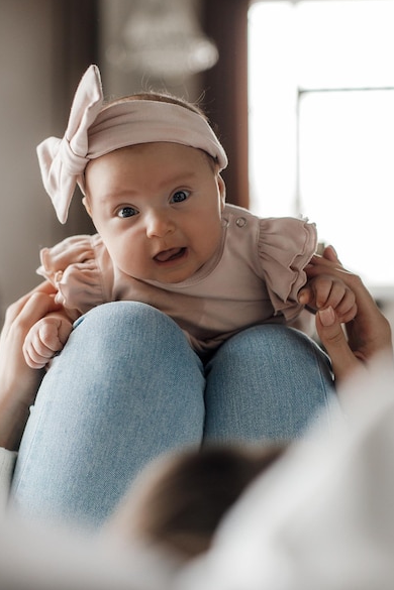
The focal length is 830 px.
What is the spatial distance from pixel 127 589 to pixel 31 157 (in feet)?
9.19

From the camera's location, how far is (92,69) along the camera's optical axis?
979 mm

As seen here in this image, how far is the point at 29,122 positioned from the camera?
3.18 metres

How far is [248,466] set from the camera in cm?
35

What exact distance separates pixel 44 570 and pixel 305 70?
383 centimetres

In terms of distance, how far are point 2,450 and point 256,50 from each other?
3314 millimetres

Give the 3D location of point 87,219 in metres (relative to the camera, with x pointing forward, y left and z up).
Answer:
(3.24, 0.43, 0.30)

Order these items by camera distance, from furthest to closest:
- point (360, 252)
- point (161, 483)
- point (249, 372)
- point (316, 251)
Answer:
1. point (360, 252)
2. point (316, 251)
3. point (249, 372)
4. point (161, 483)

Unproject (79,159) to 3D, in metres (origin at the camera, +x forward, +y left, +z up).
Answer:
(0.98, 0.14, 0.16)

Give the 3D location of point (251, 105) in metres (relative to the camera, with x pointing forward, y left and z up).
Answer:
(3.78, -0.25, 0.86)

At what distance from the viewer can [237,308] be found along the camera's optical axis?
41.2 inches

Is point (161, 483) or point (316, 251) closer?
point (161, 483)

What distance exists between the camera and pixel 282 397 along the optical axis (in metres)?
0.87

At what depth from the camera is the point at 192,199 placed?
97 cm

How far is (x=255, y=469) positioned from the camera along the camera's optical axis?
0.35 m

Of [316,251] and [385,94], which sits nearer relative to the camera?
[316,251]

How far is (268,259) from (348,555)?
721 mm

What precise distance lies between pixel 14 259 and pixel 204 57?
1.65 meters

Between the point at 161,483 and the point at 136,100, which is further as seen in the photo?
the point at 136,100

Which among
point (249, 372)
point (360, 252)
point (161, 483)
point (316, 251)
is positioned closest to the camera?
point (161, 483)

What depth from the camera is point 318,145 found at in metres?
3.66

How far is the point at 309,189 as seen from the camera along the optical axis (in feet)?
12.0

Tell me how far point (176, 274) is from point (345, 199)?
2.73 meters
